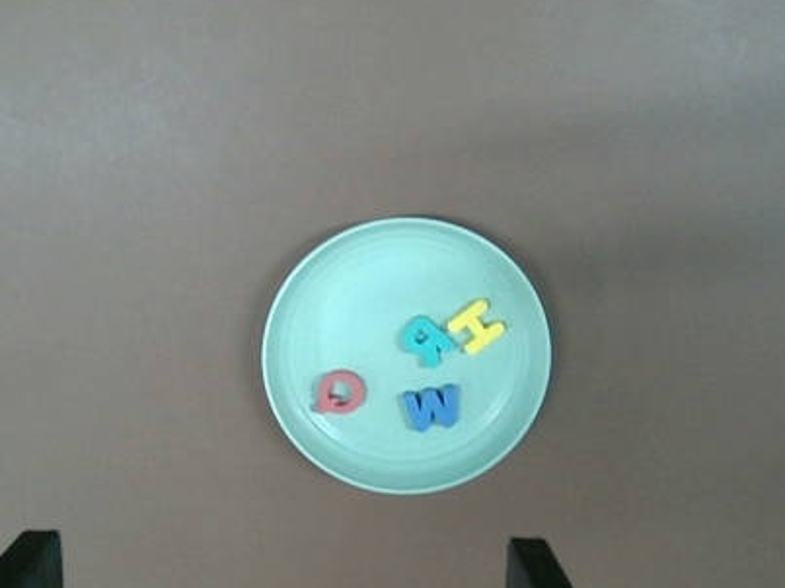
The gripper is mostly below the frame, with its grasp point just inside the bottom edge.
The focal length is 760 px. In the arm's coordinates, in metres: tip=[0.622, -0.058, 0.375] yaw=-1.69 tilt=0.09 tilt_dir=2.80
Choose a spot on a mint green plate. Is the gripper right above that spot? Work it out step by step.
Mint green plate: at (341, 310)
Going straight down, the gripper lands at: (329, 286)
Offset right in the picture ≈ 0.008 m
Offset up in the picture ≈ -0.018 m
Picture right, in the arm's axes = (cos(yaw), sin(yaw)) = (cos(-1.69), sin(-1.69)) = (-0.119, -0.993)
Picture up, in the arm's axes = (-sin(yaw), cos(yaw)) = (0.993, -0.119)
Move = offset right × picture right + offset up × picture up = 0.008 × (-0.119, -0.993) + (-0.018) × (0.993, -0.119) = (-0.019, -0.006) m
Target = tip + move = (0.622, -0.058) + (-0.019, -0.006) = (0.603, -0.064) m
Distance to move = √((-0.019)² + (-0.006)²) = 0.01992 m
Lined up (within 0.02 m)? 0.01992 < 0.02, so yes
